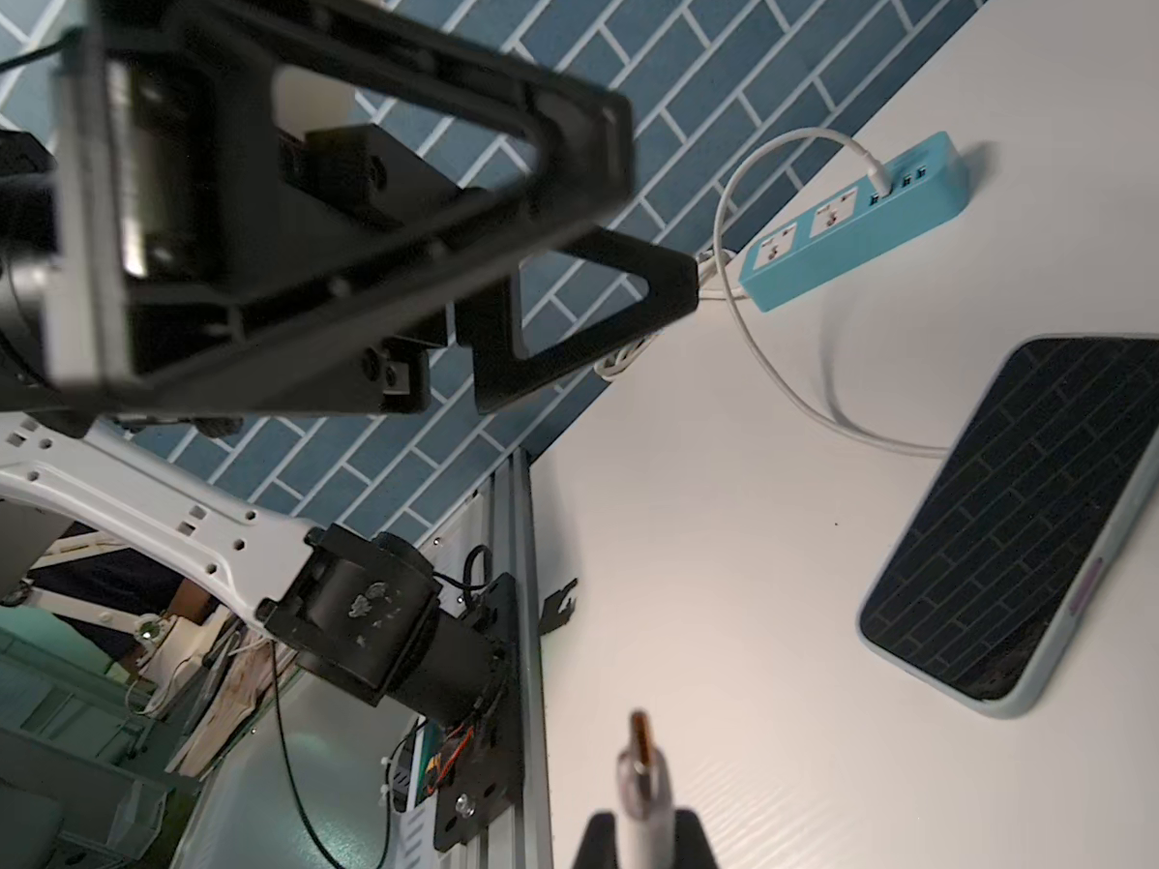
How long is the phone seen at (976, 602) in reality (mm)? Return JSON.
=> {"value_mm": 148}
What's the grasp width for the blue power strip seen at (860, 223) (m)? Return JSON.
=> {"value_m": 0.046}
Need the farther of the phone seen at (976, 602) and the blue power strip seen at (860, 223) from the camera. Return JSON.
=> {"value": "blue power strip"}
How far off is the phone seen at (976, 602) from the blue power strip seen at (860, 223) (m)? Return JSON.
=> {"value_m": 0.269}
